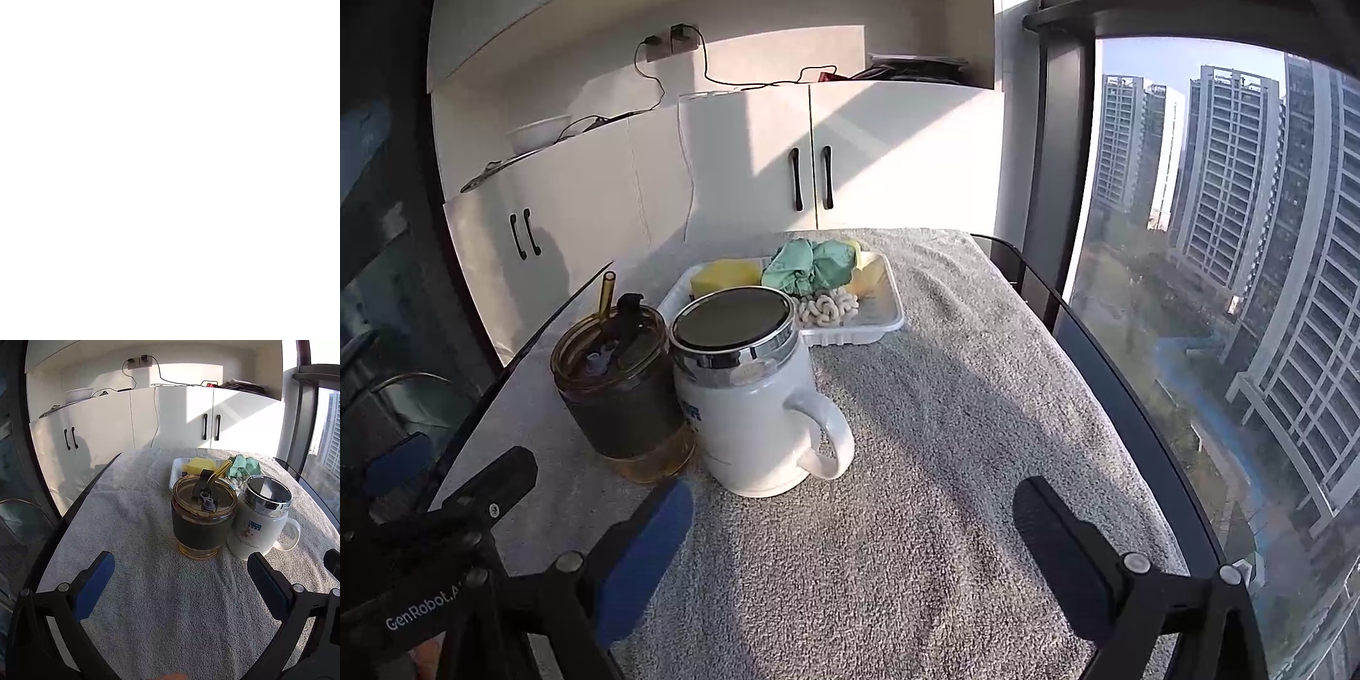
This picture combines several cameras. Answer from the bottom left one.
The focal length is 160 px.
[request] The tray near 175,471 is how far from the camera (cm)?
[reply] It's roughly 43.8 cm from the lens.
[request] Estimate how far from the lens the white lidded mug near 259,523 is. Report lengths in cm.
[reply] 18.8 cm, roughly.
[request] Work out which of the point at 82,510 and the point at 241,562 is closer to the camera.
[reply] The point at 241,562 is nearer the lens.
[request] So how far is the point at 271,509 from the white lidded mug near 259,523 (cm)?
[reply] Around 2.5 cm, point to point.
[request] does the camera sit more than 34 cm from the point at 78,448
(Y/N)
[reply] Y
[request] How far are the point at 82,510 and the tray near 175,471 from each other (cm)?
[reply] I get 26.9 cm.
[request] distance from the point at 241,562 to the point at 78,448 (cm)?
[reply] The distance is about 95.3 cm.
[request] the depth at the point at 271,509 (cm)?
[reply] It's roughly 17.5 cm from the lens.
